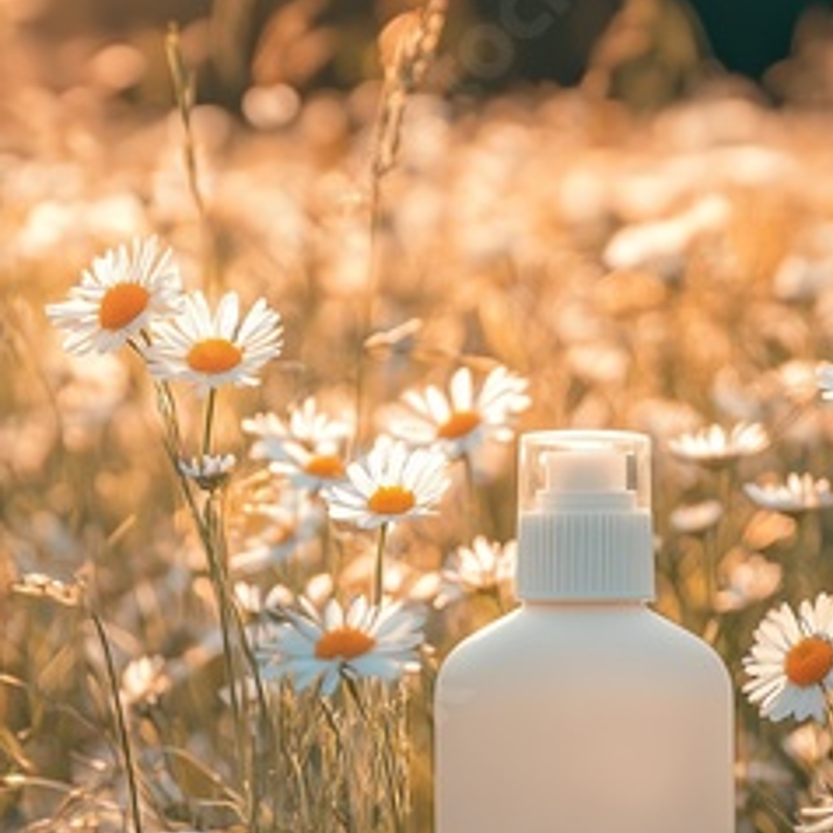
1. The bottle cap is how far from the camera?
83.5 centimetres
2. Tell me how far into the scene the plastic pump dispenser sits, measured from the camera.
81.5 centimetres
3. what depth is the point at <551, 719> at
81.4 centimetres
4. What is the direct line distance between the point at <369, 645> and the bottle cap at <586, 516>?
6.3 centimetres
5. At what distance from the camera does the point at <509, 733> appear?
81.8 centimetres
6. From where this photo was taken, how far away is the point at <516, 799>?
81.9 centimetres
